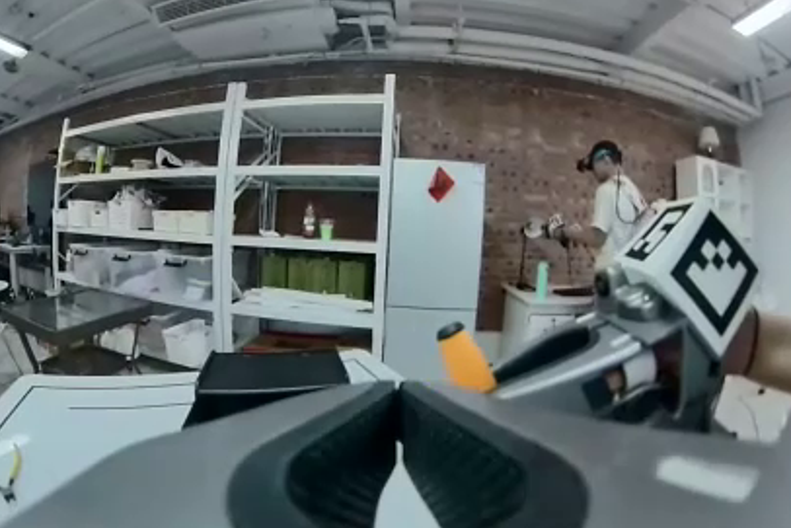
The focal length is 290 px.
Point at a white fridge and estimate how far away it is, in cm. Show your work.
Position in the image: (433, 236)
Edge pixels: (388, 267), (477, 273)
Apparent size = √((477 - 388)² + (273 - 267)²) = 89 px
Real size ≈ 51.6 cm
Depth = focal length × real size / apparent size = 290 × 51.6 / 89 = 168.1 cm
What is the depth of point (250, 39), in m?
1.977
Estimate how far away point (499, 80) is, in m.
2.222
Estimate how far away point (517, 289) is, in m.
2.065
